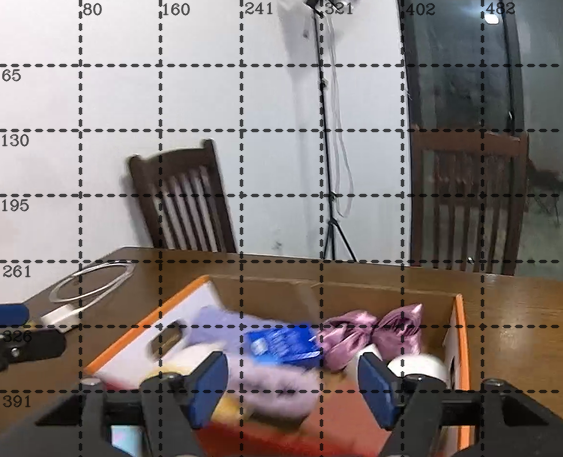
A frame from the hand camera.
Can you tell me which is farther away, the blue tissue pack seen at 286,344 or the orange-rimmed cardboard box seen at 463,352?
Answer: The blue tissue pack.
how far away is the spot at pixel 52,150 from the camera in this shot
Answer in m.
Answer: 0.705 m.
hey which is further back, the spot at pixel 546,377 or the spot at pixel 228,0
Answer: The spot at pixel 228,0.
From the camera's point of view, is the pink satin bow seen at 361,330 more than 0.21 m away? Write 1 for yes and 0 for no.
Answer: 1
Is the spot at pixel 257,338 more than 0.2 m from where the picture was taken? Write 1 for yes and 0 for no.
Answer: 1
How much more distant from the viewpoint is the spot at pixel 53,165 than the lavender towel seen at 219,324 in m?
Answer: 0.319 m.
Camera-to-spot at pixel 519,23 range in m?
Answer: 1.356 m.
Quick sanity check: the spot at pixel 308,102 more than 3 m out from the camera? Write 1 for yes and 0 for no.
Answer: 0
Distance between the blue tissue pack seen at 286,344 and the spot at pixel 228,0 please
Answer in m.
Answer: 1.445 m.
